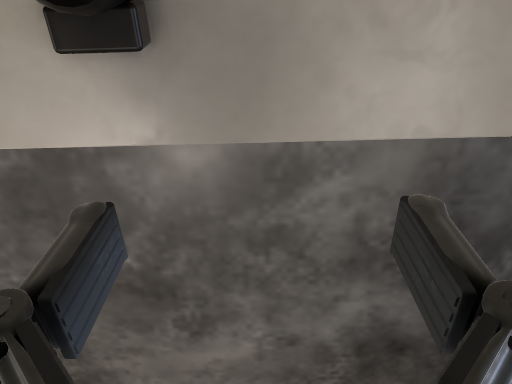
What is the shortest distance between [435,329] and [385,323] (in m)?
1.685

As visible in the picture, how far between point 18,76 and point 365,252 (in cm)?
131.3

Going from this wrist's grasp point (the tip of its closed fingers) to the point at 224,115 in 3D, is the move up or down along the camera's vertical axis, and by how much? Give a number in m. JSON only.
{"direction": "up", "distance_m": 0.073}

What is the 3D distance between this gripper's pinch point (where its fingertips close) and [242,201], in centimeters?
117.2

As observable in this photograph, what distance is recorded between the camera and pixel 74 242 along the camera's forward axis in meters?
0.111

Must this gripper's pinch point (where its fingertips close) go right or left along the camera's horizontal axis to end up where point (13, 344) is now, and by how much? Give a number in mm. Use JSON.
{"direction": "left", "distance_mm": 53}

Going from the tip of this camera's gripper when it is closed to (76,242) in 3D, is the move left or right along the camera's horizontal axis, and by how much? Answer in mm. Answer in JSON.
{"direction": "left", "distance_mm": 52}

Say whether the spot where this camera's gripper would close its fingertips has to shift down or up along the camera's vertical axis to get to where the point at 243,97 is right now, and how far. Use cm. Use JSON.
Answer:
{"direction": "up", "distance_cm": 8.5}

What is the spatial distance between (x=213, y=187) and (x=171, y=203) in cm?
16.2

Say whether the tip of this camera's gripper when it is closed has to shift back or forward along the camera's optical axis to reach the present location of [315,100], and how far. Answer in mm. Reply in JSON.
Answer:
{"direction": "forward", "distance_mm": 161}

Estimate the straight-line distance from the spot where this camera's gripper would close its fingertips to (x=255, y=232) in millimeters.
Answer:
1248

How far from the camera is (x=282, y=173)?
4.096ft

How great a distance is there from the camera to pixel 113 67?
285 millimetres

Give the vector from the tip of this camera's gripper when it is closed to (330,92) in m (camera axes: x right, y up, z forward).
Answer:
(0.057, 0.088, 0.157)

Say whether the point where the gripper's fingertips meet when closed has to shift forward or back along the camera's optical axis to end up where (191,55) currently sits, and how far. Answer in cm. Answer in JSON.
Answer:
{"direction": "forward", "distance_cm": 14.4}

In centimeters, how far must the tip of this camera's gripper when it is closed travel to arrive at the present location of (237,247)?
129.5

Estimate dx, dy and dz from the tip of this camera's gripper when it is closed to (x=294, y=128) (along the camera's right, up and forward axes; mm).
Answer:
(31, 63, 173)

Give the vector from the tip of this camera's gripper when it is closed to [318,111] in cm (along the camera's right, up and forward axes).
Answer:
(4.9, 7.5, 16.5)

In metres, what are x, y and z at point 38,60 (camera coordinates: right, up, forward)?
(-0.161, 0.097, 0.282)

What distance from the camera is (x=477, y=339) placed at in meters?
0.080
